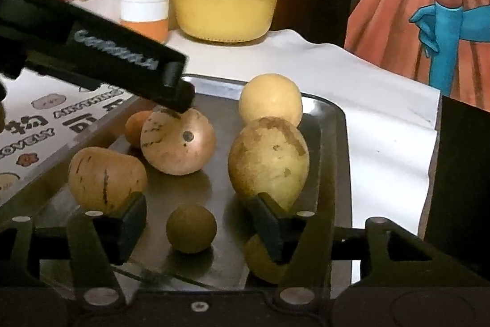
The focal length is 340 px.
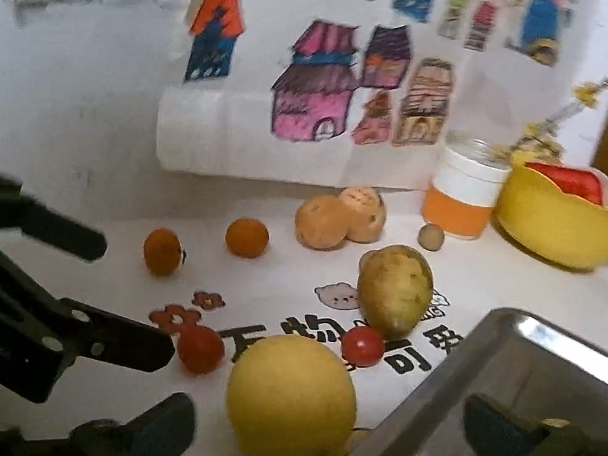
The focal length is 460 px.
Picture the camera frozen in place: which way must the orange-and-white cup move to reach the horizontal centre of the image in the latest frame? Left
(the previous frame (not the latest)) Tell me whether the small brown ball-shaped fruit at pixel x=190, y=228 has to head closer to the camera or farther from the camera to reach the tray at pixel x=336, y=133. Farther
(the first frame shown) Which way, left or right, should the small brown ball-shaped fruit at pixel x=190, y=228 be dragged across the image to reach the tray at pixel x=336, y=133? Right
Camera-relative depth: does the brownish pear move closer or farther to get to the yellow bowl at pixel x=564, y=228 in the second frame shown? Farther
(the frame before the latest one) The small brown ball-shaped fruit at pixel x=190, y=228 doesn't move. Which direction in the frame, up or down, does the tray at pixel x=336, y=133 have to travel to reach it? Down
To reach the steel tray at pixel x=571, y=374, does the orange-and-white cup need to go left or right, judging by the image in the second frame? Right
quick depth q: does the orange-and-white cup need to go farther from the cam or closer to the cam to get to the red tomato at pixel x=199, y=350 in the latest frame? Closer
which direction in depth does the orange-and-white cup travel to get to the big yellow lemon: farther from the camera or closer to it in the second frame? Closer
